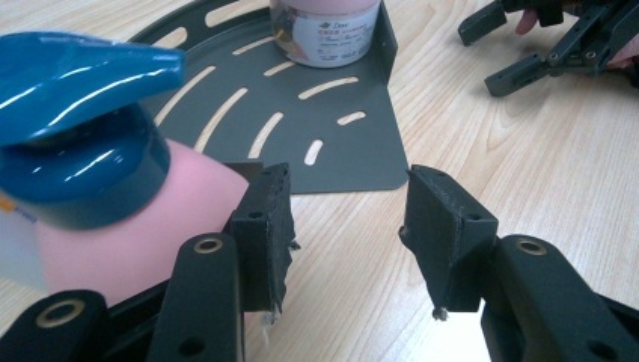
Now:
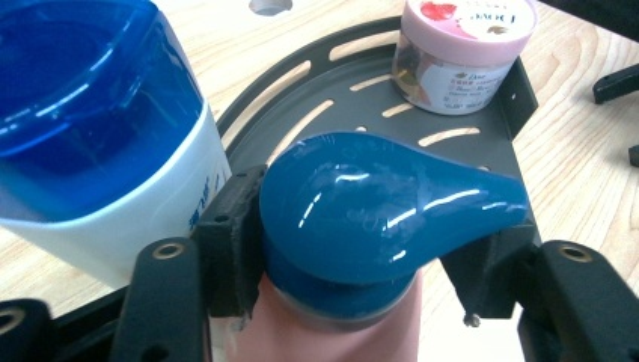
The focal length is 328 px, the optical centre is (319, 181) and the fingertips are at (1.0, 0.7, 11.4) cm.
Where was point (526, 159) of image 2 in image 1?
[400, 100]
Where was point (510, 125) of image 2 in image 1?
[384, 71]
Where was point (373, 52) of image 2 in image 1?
[252, 15]
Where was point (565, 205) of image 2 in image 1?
[433, 137]
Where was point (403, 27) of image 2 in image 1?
out of view
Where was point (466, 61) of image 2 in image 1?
[326, 9]
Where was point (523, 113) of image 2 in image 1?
[391, 57]
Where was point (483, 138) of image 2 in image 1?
[360, 85]
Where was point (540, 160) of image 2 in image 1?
[413, 100]
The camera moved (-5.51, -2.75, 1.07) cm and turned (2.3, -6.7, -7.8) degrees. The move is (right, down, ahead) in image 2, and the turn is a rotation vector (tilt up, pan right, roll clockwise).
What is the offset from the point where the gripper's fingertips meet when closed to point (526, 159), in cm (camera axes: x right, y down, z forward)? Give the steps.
Match in image 1: (400, 100)
Lens distortion: small
Corrected for the turn = (400, 100) rotated by (-2.3, 6.7, 7.8) degrees = (451, 126)
Parallax in x = 451 - 526 = -75 px
Pixels from centre = 451 - 319 = 132 px
Depth = (focal length * move right - pixels from centre * move ahead) / parallax = (328 * (-5.51) - 132 * 1.07) / (-75) = (-1807.28 - 141.24) / (-75) = -1948.52 / (-75) = 26.0 cm
Right of the camera ~ 16.6 cm
Down from the camera ~ -1.8 cm
From the fingertips = (right, down, depth) - fingertips = (16.6, -1.8, 26.0) - (1.0, 0.7, 11.4) = (15.6, -2.5, 14.6) cm
Is that point where the fingertips would close? no
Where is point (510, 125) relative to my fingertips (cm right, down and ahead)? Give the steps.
Match in image 1: (384, 71)
Lens distortion: small
Corrected for the turn = (384, 71) rotated by (-2.3, 6.7, 7.8) degrees = (438, 95)
Parallax in x = 438 - 510 = -72 px
Pixels from centre = 438 - 319 = 119 px
Depth = (focal length * move right - pixels from centre * move ahead) / parallax = (328 * (-5.51) - 119 * 1.07) / (-72) = (-1807.28 - 127.33) / (-72) = -1934.61 / (-72) = 26.9 cm
Right of the camera = (x - centre x) * depth / focal length = (510 - 319) * 26.9 / 328 = 15.7 cm
Down from the camera = (y - centre y) * depth / focal length = (125 - 181) * 26.9 / 328 = -4.6 cm
From the fingertips = (right, down, depth) - fingertips = (15.7, -4.6, 26.9) - (1.0, 0.7, 11.4) = (14.7, -5.3, 15.5) cm
Is that point where the fingertips would close? no
